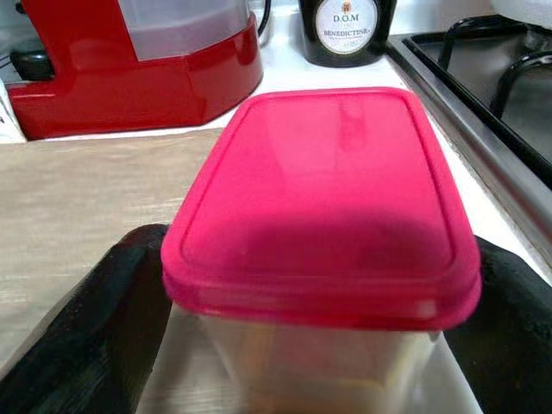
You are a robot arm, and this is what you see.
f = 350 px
(1) Could you estimate how far the pink lid at column 319, row 198 is from the camera?
Options: 1.0 in | 3.0 in | 1.7 in
Solution: 3.0 in
(2) Check which of the point at column 306, row 84 and the point at column 150, row 37 is farther from the camera.
Options: the point at column 306, row 84 | the point at column 150, row 37
Solution: the point at column 306, row 84
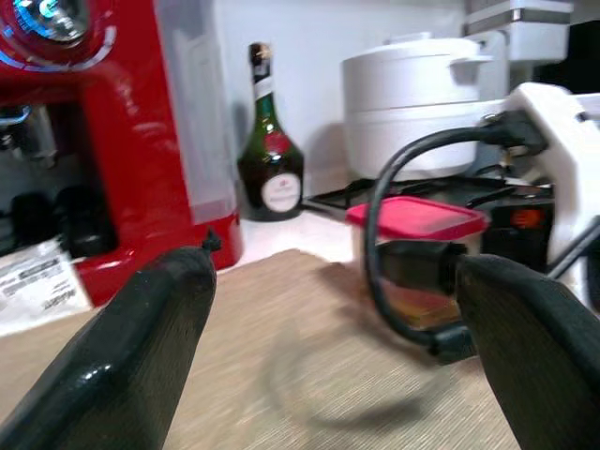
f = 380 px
(3) Could you estimate how far the container at column 417, row 220 is from the camera?
Options: 10.3 in | 6.4 in
Solution: 10.3 in
(4) Check which of the point at column 457, row 212 and the point at column 56, row 242 is farther from the camera.
Options: the point at column 56, row 242 | the point at column 457, row 212
Solution: the point at column 56, row 242
